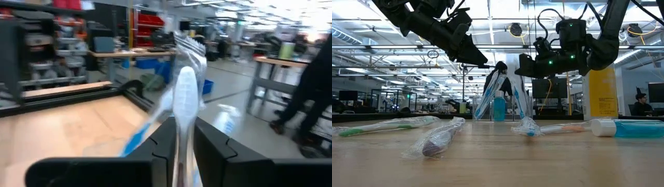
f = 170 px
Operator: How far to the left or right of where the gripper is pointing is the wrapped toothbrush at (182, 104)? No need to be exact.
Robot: It's 1 mm to the left.
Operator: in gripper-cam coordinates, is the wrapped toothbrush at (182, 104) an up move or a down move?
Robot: Move up in the image.
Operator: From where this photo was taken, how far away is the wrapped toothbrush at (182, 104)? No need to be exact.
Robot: Looks like 98 mm.
